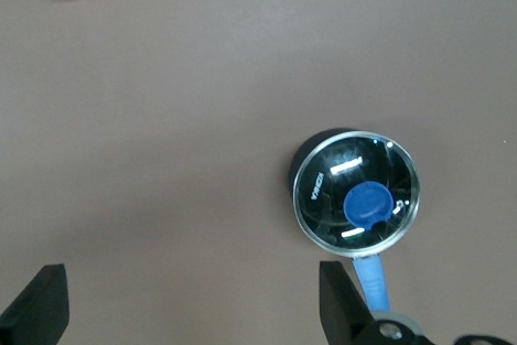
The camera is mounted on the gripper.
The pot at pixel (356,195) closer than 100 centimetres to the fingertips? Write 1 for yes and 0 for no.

1

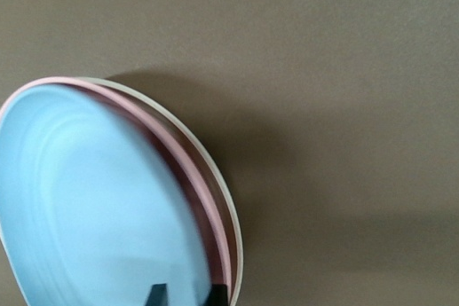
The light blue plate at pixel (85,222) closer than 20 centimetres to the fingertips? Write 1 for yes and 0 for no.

1

